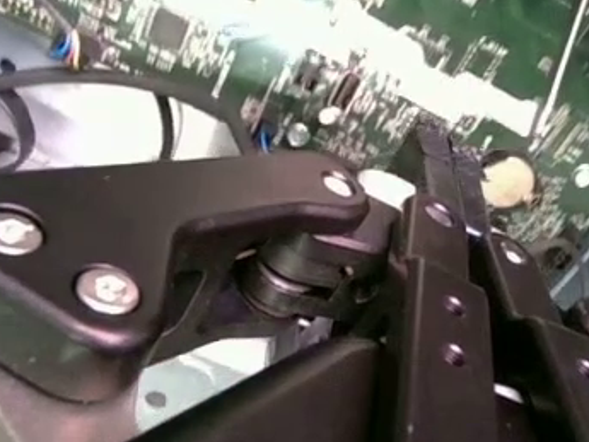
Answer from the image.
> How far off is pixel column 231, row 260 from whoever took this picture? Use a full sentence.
Seen from the camera, pixel column 231, row 260 lies at a depth of 10.1 centimetres.
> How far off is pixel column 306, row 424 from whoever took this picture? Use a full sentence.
Seen from the camera, pixel column 306, row 424 lies at a depth of 7.2 centimetres.
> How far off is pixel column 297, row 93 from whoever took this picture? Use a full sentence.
Seen from the camera, pixel column 297, row 93 lies at a depth of 22.8 centimetres.
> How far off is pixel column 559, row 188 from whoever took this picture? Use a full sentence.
Seen from the camera, pixel column 559, row 188 lies at a depth of 23.2 centimetres.
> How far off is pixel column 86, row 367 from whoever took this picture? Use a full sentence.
Seen from the camera, pixel column 86, row 367 lies at a depth of 7.0 centimetres.
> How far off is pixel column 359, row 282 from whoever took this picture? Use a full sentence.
Seen from the camera, pixel column 359, row 282 lies at a depth of 11.2 centimetres.
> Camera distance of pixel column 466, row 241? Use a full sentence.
From where the picture was taken, pixel column 466, row 241 is about 12.5 centimetres away.
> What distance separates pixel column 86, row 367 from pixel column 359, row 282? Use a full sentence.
The distance from pixel column 86, row 367 to pixel column 359, row 282 is 5.3 centimetres.
